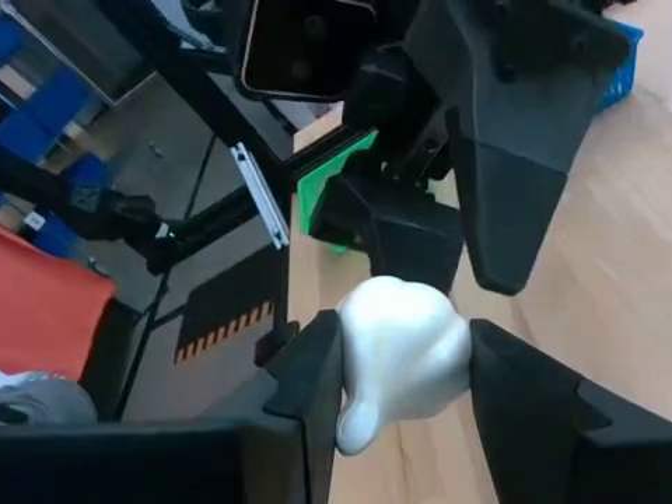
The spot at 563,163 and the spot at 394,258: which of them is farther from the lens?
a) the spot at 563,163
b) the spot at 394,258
b
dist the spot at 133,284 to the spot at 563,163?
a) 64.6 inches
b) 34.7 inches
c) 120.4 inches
c
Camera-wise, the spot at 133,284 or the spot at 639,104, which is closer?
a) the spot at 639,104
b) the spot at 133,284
a
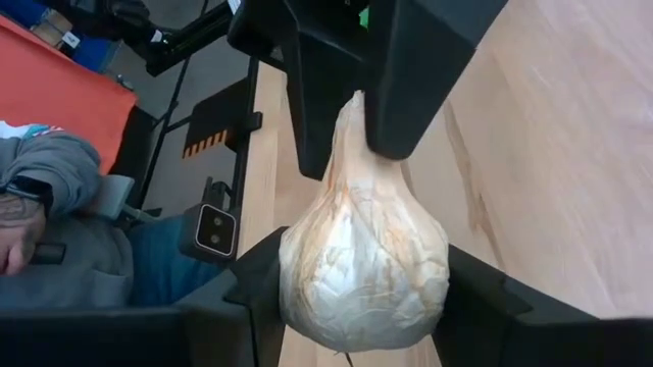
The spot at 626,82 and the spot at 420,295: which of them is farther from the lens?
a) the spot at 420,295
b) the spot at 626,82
b
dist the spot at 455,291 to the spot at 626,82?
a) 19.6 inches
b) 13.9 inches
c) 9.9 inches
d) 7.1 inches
c
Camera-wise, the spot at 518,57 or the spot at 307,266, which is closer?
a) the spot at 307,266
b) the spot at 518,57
a
